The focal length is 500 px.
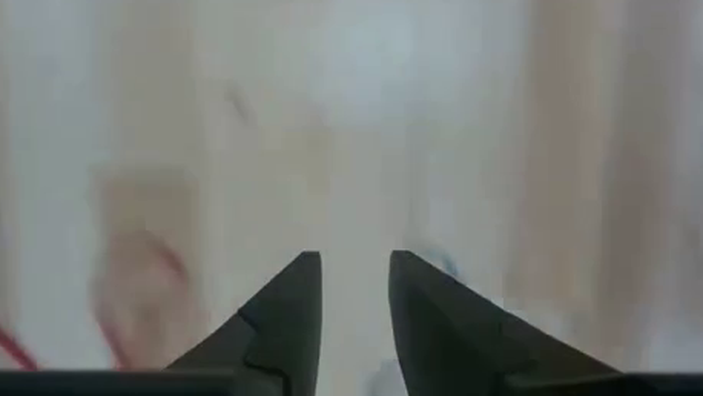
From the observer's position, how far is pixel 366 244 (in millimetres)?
219

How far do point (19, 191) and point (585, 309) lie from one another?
260 mm

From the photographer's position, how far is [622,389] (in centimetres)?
4.1

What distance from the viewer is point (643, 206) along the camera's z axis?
0.25 meters

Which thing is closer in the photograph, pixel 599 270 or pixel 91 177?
pixel 91 177

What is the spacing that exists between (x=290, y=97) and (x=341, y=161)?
34 millimetres

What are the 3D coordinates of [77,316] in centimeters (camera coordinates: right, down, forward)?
(-11.1, 4.8, 19.4)

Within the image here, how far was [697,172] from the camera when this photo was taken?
0.839ft

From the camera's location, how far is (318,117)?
0.20 m

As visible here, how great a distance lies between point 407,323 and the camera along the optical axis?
9.3 cm

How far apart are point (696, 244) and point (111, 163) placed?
11.02 inches

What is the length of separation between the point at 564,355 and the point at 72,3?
0.615 ft

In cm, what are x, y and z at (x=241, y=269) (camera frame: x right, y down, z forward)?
(-4.6, 3.0, 20.7)

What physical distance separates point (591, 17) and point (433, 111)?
0.08 meters

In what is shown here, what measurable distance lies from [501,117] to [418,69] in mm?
44

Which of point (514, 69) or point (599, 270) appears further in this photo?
point (599, 270)

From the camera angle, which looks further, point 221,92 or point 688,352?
point 688,352

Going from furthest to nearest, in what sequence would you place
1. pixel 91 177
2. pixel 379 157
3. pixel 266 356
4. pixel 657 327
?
1. pixel 657 327
2. pixel 379 157
3. pixel 91 177
4. pixel 266 356

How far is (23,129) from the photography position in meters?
0.17

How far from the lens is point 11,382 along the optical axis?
0.03 m

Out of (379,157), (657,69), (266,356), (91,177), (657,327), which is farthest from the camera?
(657,327)

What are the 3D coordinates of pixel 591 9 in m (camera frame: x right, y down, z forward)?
(0.104, -0.082, 0.223)

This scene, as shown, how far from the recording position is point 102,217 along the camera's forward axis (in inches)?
7.40
